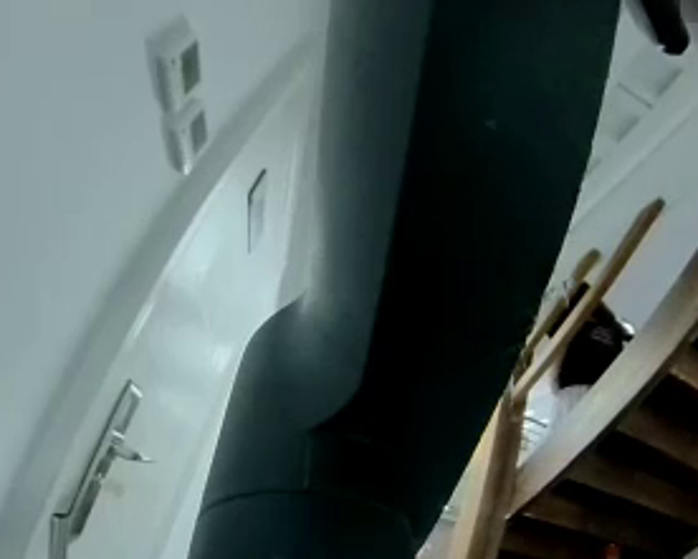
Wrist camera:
Estimate, in the real 3D scene, the distance from the point at column 269, row 249 to the point at column 625, row 497.
Approx. 1.766 m

How far back from the lens is the point at column 46, row 388?
Approx. 0.370 m

Depth reading at the point at column 269, row 249?
Approx. 1.484 m

please estimate depth for the point at column 625, row 497
Approx. 1.251 m

Distance from camera to the point at column 213, row 297: does it exceed 2.1 m?
No

